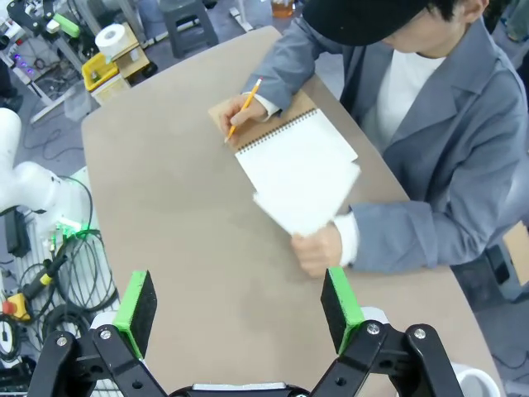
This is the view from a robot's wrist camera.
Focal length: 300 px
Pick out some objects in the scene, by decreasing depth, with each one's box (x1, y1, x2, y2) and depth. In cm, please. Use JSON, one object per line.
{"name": "cardboard box", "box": [115, 46, 150, 79], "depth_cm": 175.4}
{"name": "yellow plastic bin", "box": [82, 53, 130, 105], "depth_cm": 169.9}
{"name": "white paper roll", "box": [95, 24, 127, 58], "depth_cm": 150.0}
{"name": "white spiral notebook", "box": [236, 109, 357, 194], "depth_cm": 59.4}
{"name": "black cap", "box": [303, 0, 431, 45], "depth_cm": 26.0}

